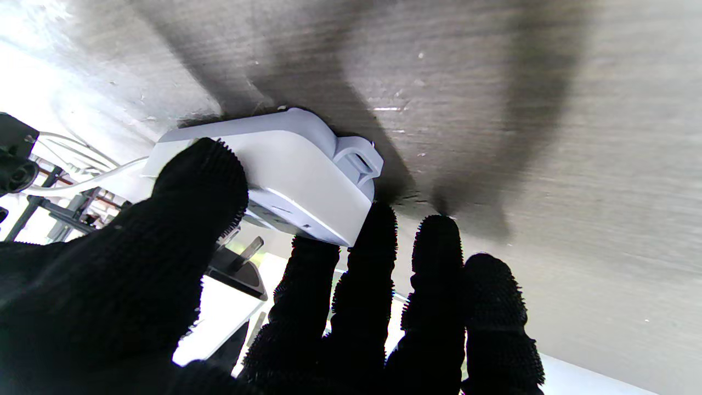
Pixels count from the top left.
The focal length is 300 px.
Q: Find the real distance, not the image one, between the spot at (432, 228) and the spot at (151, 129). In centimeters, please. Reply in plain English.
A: I'd say 16.9 centimetres.
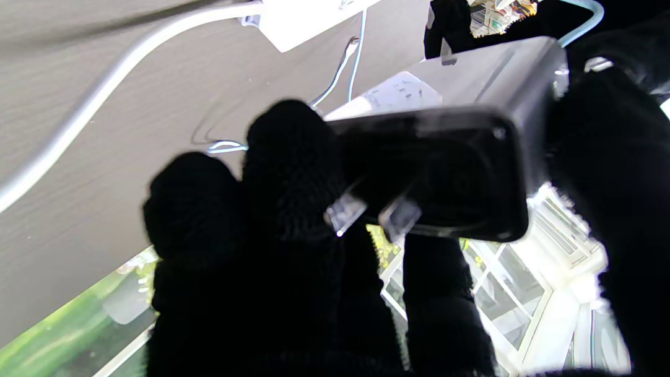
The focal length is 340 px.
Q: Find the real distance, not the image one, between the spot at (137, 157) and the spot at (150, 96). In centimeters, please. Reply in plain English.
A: I'd say 6.6 centimetres.
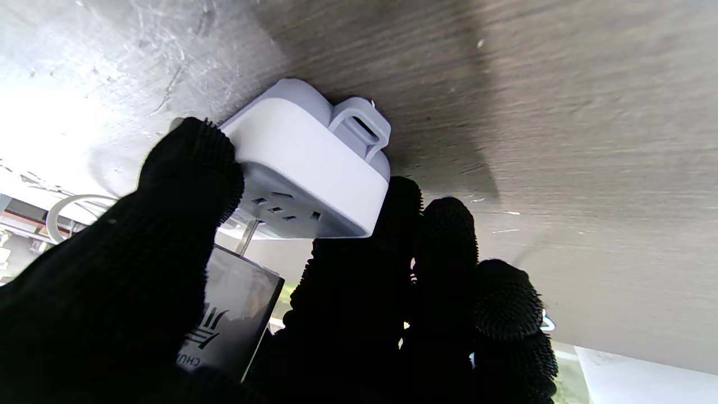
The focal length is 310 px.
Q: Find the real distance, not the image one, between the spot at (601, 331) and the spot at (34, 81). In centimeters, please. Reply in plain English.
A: I'd say 41.0 centimetres.
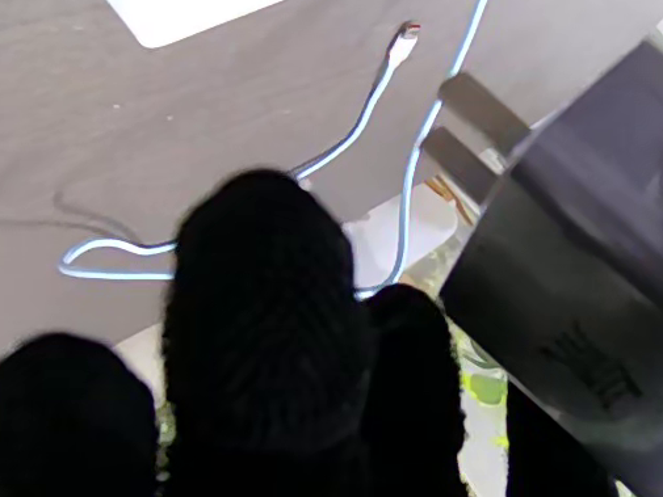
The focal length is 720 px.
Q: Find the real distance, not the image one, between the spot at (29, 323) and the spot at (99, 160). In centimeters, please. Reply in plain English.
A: I'd say 13.7 centimetres.
